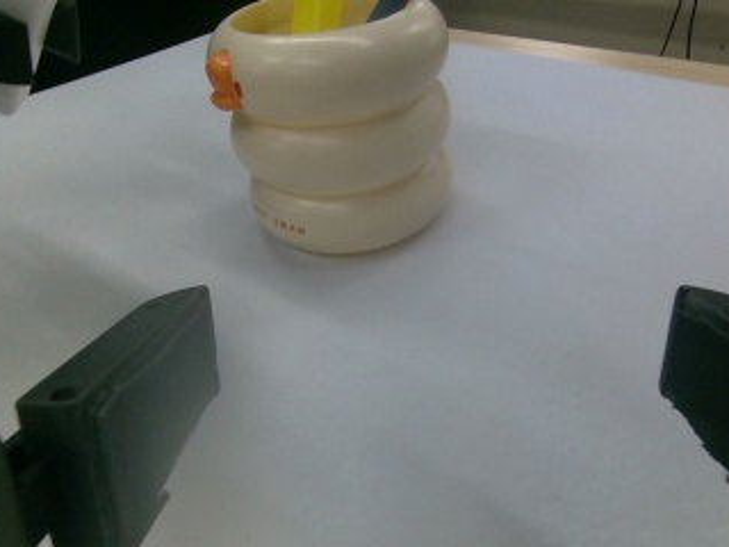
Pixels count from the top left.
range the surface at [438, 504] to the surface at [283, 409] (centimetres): 6
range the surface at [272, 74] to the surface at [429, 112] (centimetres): 7
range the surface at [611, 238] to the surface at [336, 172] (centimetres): 13
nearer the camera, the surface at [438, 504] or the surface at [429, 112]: surface at [438, 504]
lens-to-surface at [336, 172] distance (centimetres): 20
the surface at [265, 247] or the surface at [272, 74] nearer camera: surface at [272, 74]
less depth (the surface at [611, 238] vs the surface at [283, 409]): surface at [283, 409]
